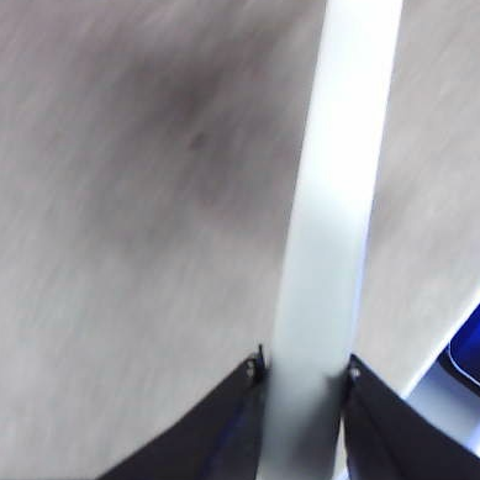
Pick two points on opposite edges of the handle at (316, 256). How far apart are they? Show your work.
Actual size ≈ 1.6 cm
Edges: (286, 252), (363, 263)
Size in pixels = √((363 − 286)² + (263 − 252)²) = 78 px
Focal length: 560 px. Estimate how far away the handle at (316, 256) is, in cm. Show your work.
Depth = focal length × actual size ÷ size in pixels = 560 × 1.6 ÷ 78 = 11.5 cm
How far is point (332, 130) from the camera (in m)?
0.117
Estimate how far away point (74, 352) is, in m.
0.293
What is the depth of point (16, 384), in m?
0.300
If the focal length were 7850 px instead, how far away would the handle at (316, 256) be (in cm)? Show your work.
Depth = focal length × actual size ÷ size in pixels = 7850 × 1.6 ÷ 78 = 161.0 cm
